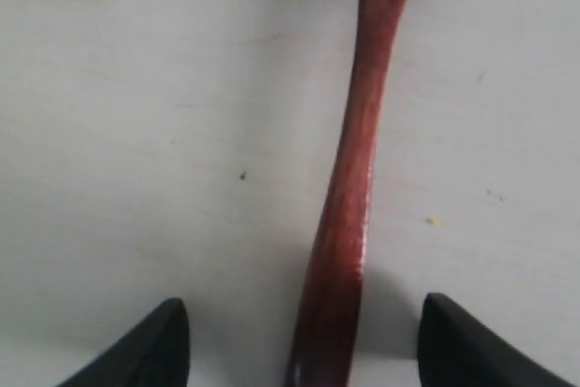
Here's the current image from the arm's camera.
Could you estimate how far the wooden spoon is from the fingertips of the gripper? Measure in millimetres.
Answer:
approx. 7 millimeters
